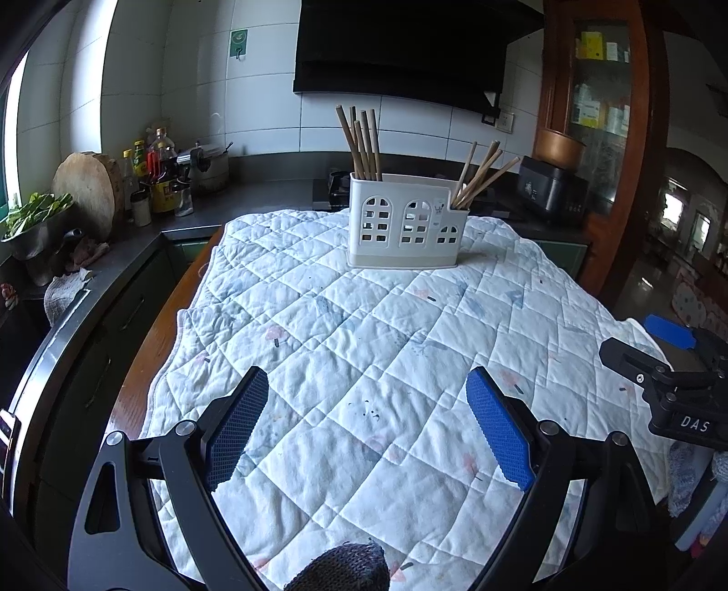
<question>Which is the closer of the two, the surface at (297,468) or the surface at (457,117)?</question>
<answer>The surface at (297,468)</answer>
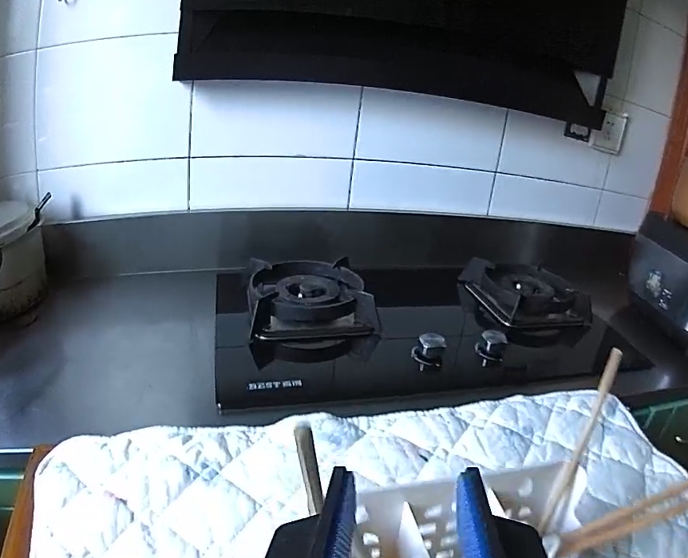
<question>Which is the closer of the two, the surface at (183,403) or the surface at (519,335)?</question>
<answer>The surface at (183,403)</answer>
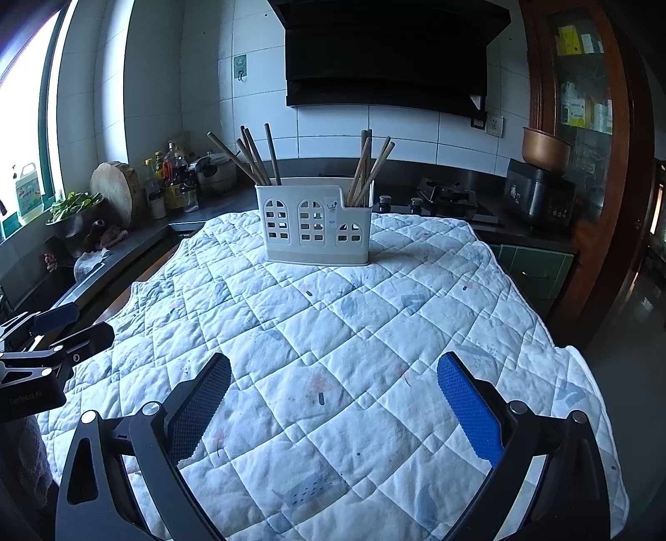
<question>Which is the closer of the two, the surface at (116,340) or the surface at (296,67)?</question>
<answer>The surface at (116,340)</answer>
